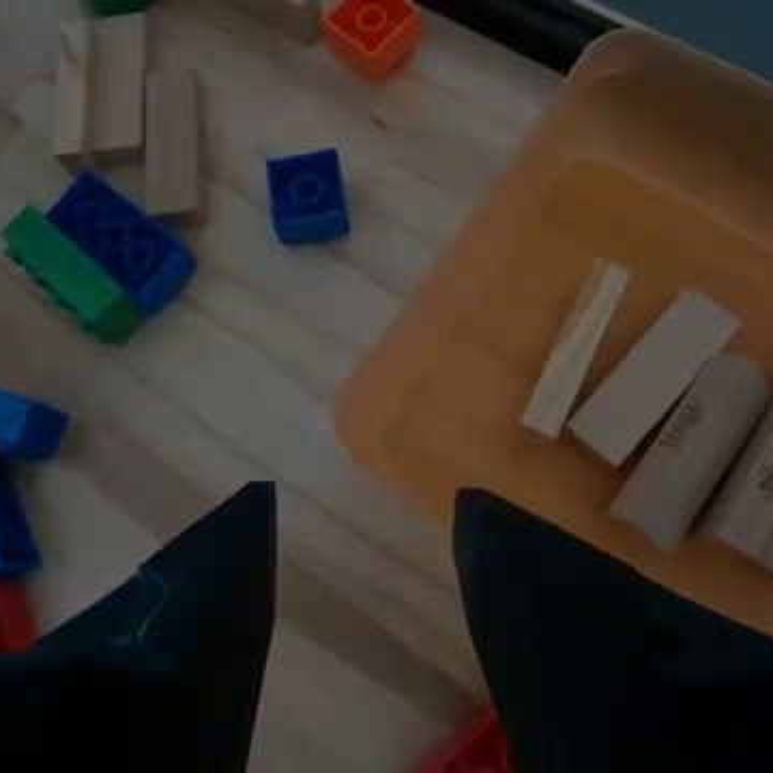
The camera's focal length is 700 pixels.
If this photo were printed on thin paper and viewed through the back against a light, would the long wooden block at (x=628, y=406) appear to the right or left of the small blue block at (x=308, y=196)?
left

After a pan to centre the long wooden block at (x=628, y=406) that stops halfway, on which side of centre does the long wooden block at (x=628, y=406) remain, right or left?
right

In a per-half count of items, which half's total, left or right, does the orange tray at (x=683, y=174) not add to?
left

